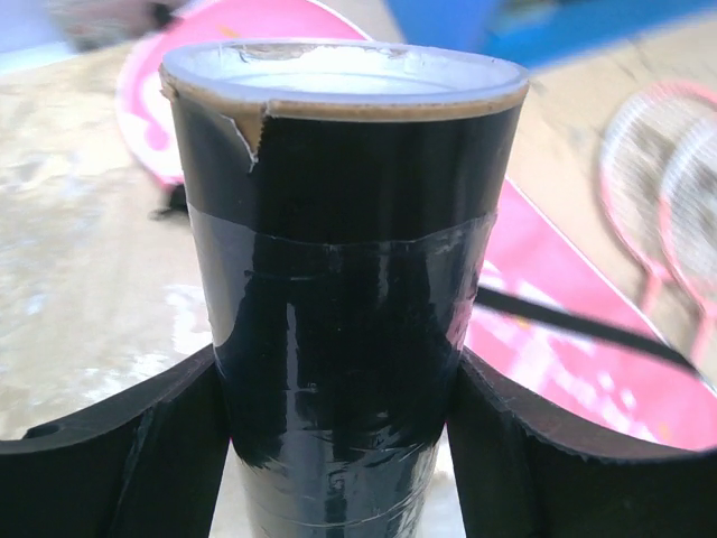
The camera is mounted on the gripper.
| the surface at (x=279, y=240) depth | 3.2 inches |
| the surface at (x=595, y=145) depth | 18.2 inches |
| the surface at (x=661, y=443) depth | 14.4 inches |
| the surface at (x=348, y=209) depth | 3.1 inches |
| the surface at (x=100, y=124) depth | 15.0 inches |
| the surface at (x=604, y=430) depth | 2.9 inches |
